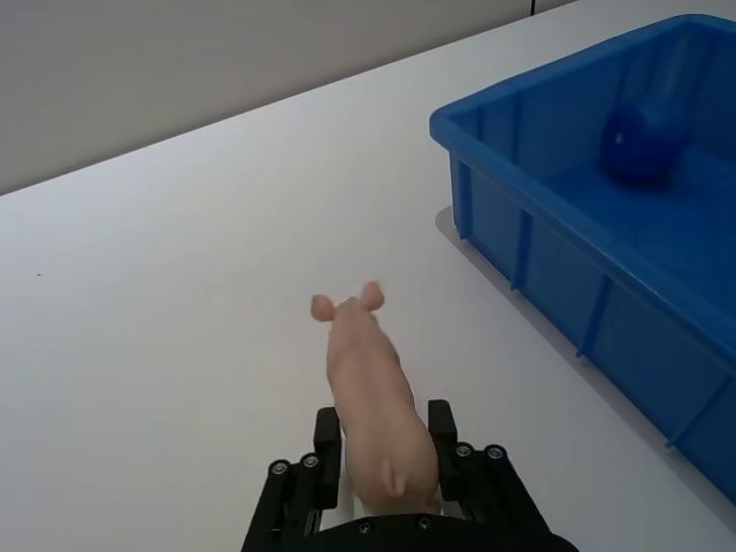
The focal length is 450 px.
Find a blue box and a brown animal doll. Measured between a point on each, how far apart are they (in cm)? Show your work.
Blue box: at (629, 267), depth: about 13.4 cm
Brown animal doll: at (392, 457), depth: about 14.1 cm
Offset across the image: about 9.2 cm
Depth offset = 14.1 - 13.4 = 0.7 cm
Distance = sqrt(offset across the image^2 + depth offset^2) = sqrt(9.2^2 + 0.7^2) = 9.2 cm
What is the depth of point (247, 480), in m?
0.18
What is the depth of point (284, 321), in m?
0.23
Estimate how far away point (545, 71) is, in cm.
22.7
